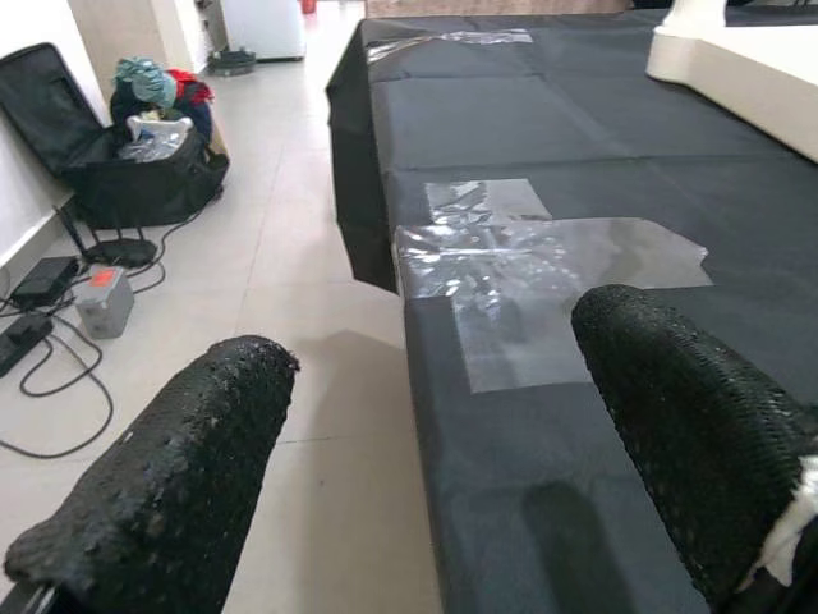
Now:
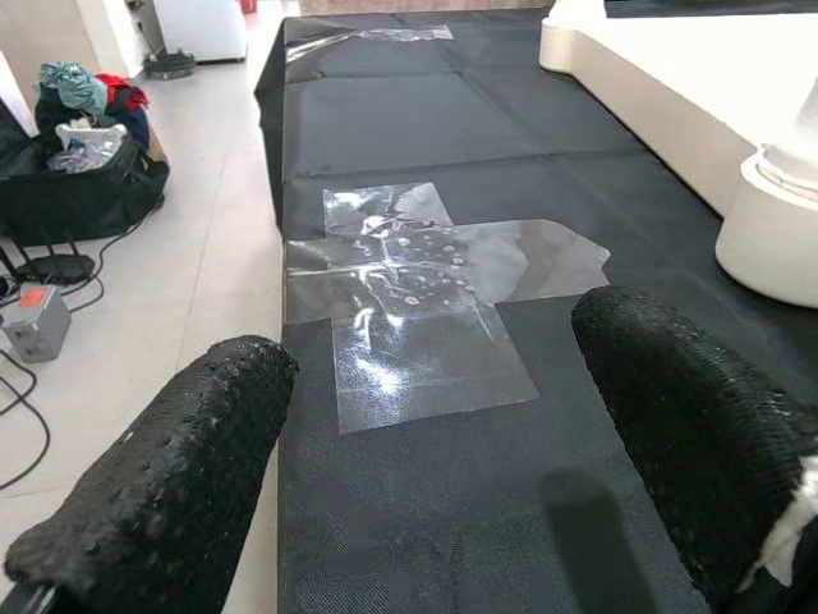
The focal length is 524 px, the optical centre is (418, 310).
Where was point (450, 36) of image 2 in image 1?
[530, 40]
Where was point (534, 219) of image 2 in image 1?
[629, 217]
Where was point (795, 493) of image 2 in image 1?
on the gripper
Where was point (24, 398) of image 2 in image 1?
[91, 371]
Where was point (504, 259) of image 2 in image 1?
[601, 252]
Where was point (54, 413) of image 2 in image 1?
[117, 387]
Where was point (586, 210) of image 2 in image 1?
[679, 210]
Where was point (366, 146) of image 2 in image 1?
[458, 143]
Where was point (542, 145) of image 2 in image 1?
[630, 148]
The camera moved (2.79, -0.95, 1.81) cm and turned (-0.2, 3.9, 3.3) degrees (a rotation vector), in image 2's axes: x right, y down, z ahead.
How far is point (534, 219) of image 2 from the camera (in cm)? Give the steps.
Match in image 1: (629, 217)
Lens distortion: small
With the camera's turn undone = (629, 217) rotated by (0.2, -3.9, -3.3) degrees = (583, 207)
Disparity in x = 583 − 534 = 49 px
Pixels from centre = 583 − 418 = 165 px
Depth = (focal length × move right − pixels from centre × move ahead) ÷ disparity = (524 × 2.79 − 165 × 1.81) ÷ 49 = (1461.96 − 298.65) ÷ 49 = 1163.31 ÷ 49 = 23.7 cm
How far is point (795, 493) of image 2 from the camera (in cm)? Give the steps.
Match in image 1: it moves with the camera, so can't triangulate
Estimated depth ≈ 5.7 cm
